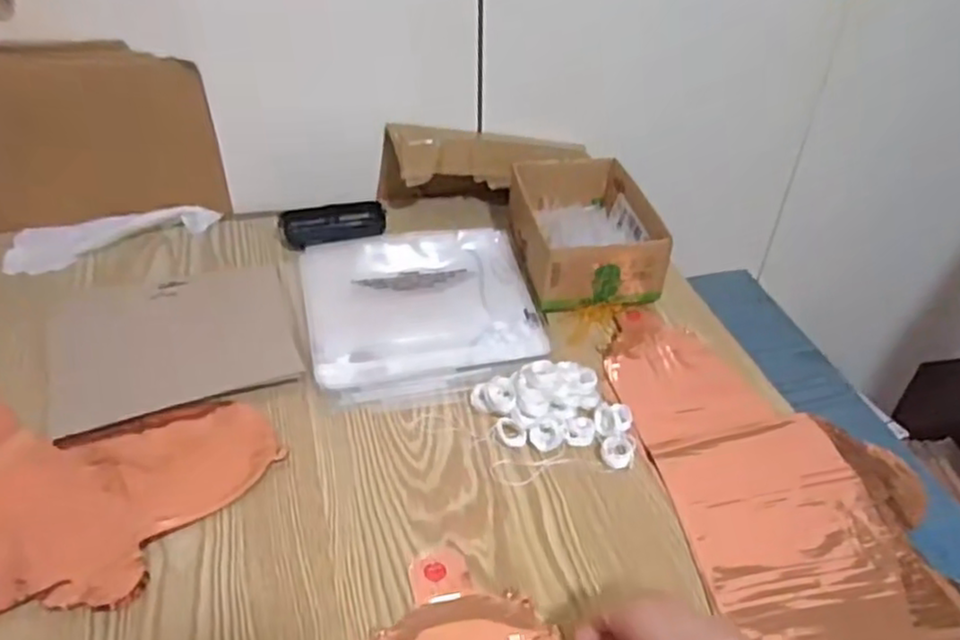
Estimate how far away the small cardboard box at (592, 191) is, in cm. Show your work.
Opposite edges: (511, 235), (670, 235)
Real span ~ 16.5 cm
Span in pixels = 670 - 511 = 159 px
Focal length ~ 710 px
Depth = focal length * real span / span in pixels = 710 * 16.5 / 159 = 73.7 cm
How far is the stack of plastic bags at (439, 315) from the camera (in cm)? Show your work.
Opposite edges: (306, 330), (532, 300)
Real span ~ 21.8 cm
Span in pixels = sqrt((532 - 306)**2 + (330 - 300)**2) = 228 px
Depth = focal length * real span / span in pixels = 710 * 21.8 / 228 = 67.9 cm
